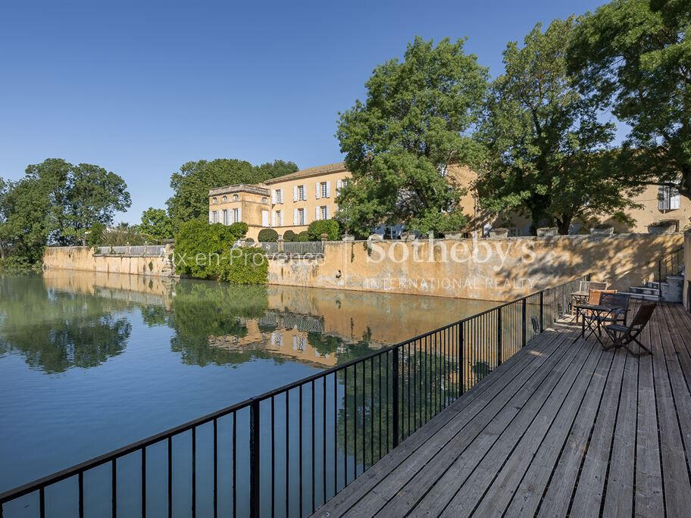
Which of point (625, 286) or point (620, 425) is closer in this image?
point (620, 425)

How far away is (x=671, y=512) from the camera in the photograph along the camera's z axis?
8.33ft

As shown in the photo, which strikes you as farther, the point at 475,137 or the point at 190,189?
the point at 190,189

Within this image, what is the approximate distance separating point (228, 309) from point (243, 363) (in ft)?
27.1

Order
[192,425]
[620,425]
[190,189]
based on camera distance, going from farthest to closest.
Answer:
[190,189] > [620,425] > [192,425]

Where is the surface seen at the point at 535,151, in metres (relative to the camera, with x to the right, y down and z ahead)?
(9.05, -5.11, 17.89)

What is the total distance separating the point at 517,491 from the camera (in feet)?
9.10

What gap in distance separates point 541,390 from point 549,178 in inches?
646

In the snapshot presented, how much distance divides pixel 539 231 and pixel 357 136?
437 inches

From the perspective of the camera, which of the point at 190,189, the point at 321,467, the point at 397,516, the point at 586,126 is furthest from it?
the point at 190,189

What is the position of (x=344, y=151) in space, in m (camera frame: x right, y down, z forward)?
(-0.07, -6.63, 23.20)

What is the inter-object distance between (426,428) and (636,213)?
79.6ft

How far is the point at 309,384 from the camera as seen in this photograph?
320 inches

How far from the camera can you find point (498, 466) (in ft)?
10.1

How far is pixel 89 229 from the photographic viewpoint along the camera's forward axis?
4981 centimetres

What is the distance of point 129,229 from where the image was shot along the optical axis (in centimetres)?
5375

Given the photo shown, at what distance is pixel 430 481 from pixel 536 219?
20276 mm

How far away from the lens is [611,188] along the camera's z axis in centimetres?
1545

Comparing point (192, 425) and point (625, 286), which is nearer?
point (192, 425)

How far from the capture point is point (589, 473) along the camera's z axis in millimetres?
2994

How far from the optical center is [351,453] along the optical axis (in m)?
5.09

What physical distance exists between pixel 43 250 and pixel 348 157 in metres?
53.0

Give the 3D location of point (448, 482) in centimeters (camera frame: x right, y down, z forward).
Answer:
(79, 172, 288)
